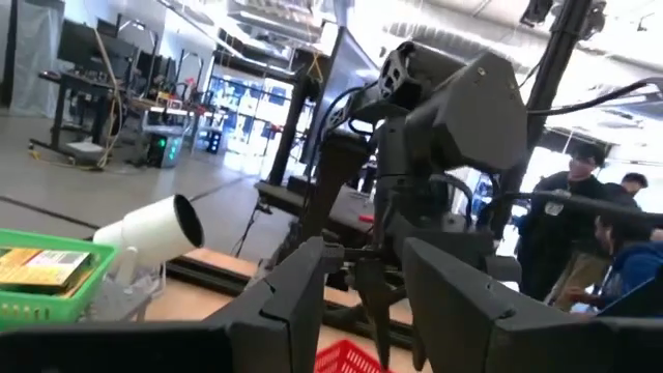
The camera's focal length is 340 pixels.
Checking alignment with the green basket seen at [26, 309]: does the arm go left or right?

left

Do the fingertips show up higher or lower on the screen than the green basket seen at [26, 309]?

higher

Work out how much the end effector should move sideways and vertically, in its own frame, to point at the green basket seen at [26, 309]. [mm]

left 264, then down 130

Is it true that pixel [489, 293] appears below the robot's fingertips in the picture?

yes

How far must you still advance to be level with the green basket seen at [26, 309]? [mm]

126

